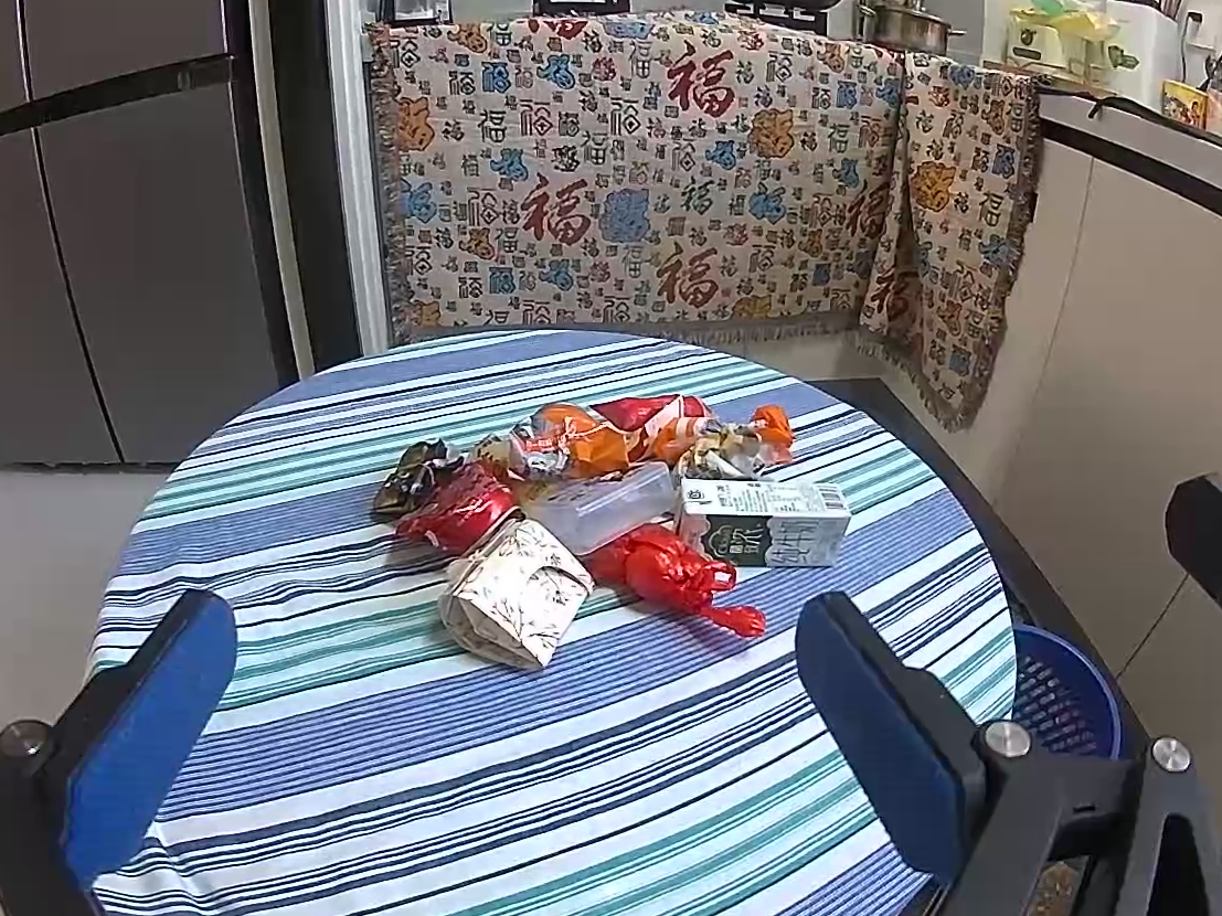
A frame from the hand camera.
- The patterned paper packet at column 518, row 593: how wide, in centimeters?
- 8.0 centimeters
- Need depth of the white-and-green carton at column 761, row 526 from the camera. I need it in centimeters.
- 43.3 centimeters
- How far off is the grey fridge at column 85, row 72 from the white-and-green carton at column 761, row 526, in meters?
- 1.261 meters
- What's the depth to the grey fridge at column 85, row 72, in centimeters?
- 95.5 centimeters
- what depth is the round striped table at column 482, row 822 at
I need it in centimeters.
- 29.1 centimeters
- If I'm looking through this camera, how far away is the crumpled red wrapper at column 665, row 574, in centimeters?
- 40.5 centimeters
